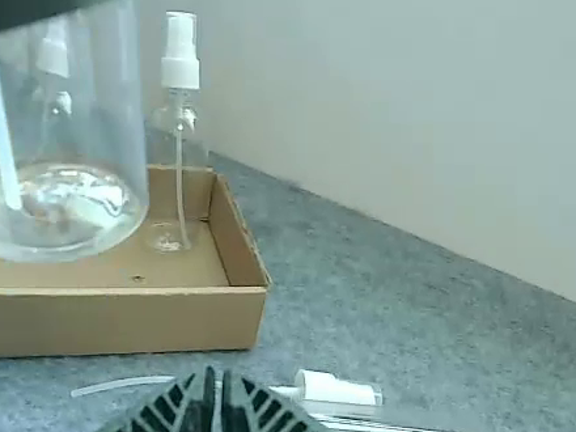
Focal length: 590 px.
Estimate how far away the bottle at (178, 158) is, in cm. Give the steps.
True span ≈ 14.7 cm
Endpoints: (178, 12), (178, 250)
Apparent span = 250 − 12 = 238 px
Depth = focal length × true span ÷ apparent span = 590 × 14.7 ÷ 238 = 36.4 cm
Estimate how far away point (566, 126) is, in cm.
39.4
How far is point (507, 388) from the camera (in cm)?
33.6
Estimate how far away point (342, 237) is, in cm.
45.3
